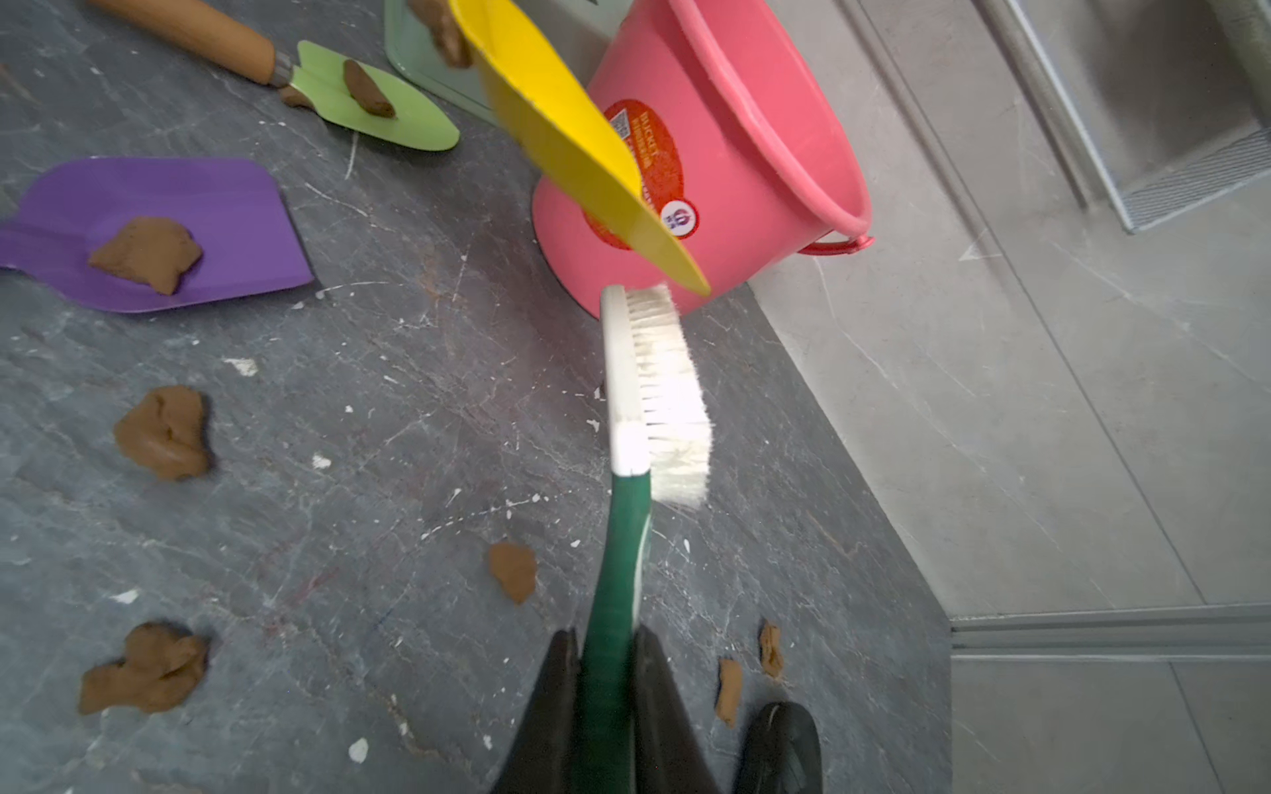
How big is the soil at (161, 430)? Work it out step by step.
True size ≈ 3.4 cm
Edges: (157, 388), (166, 479)
Size in the image = √((166 − 157)² + (479 − 388)²) = 91 px
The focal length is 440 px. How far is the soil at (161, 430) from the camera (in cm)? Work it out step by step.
Distance from the camera = focal length × true size / size in the image = 440 × 3.4 / 91 = 16.4 cm
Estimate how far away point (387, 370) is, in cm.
24.0
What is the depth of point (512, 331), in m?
0.304
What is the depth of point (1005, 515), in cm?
55.0
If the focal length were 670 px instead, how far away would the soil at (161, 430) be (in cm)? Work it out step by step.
Distance from the camera = focal length × true size / size in the image = 670 × 3.4 / 91 = 25.0 cm
